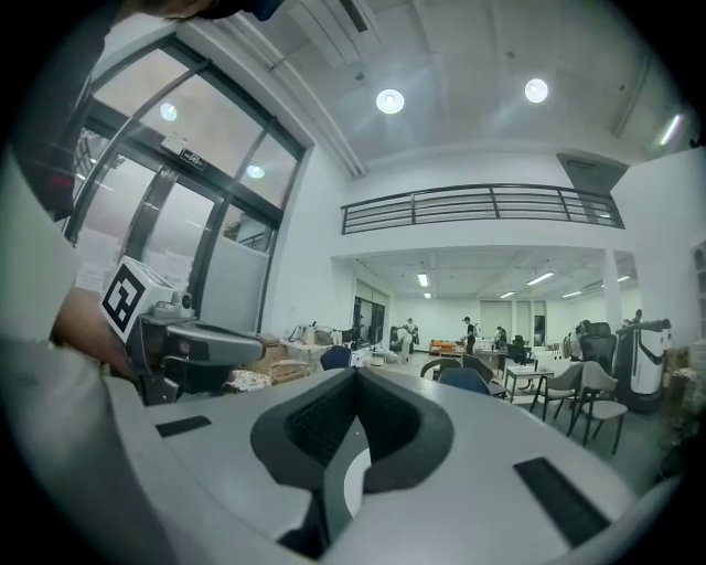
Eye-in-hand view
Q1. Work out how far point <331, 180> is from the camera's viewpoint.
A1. 3.72 meters

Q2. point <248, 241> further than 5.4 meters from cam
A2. nope

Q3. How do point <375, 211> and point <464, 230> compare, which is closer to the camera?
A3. point <464, 230>

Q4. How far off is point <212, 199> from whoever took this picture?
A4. 1.85 meters

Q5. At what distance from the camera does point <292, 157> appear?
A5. 3.15 meters

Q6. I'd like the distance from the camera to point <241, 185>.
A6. 2.17 meters

